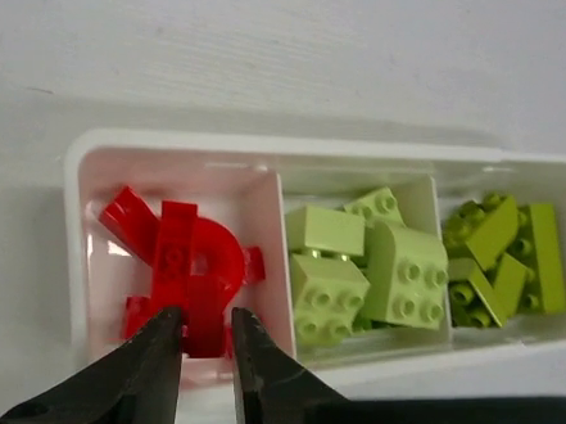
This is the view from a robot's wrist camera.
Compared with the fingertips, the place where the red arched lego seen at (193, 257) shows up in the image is higher.
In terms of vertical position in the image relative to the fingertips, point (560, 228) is further up.
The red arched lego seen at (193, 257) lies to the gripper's left.
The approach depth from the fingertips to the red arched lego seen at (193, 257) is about 2.2 inches.
